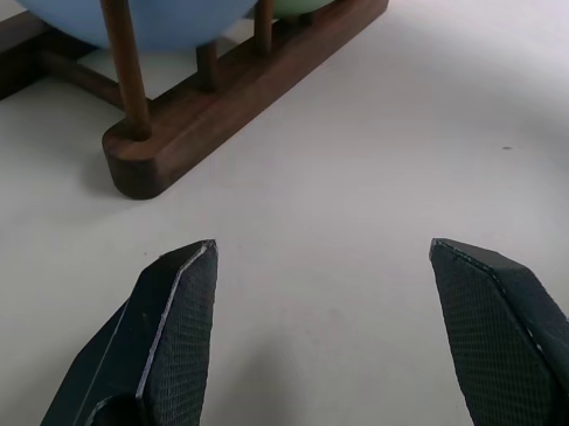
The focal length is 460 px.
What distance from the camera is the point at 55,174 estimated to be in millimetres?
181

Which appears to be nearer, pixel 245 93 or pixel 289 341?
pixel 289 341

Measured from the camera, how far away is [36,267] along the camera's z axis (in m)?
0.152

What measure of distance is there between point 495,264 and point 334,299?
77 millimetres

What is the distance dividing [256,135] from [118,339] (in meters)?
0.151

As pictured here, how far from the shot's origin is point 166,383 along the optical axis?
65 millimetres

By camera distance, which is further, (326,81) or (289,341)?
(326,81)

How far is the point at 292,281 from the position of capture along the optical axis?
0.509 ft

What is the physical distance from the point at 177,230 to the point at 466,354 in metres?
0.111

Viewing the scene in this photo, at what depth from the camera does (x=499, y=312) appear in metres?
0.072

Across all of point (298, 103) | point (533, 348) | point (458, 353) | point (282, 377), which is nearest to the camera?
point (533, 348)

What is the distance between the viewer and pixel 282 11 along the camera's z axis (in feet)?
0.686

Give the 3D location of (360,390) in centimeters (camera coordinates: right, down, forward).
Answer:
(2.2, 5.1, 13.1)

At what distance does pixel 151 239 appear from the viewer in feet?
0.538

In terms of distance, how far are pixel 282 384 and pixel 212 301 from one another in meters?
0.044

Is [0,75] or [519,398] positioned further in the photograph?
[0,75]

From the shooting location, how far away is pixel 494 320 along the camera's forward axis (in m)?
0.073

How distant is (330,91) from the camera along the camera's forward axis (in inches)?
9.20

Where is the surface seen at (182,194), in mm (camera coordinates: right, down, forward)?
(-40, -7, 180)

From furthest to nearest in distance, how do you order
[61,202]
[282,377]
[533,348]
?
[61,202] → [282,377] → [533,348]

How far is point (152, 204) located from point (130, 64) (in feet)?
0.178

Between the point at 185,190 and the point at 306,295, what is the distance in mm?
66

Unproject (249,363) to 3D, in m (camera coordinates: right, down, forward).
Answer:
(-0.010, 0.044, 0.135)
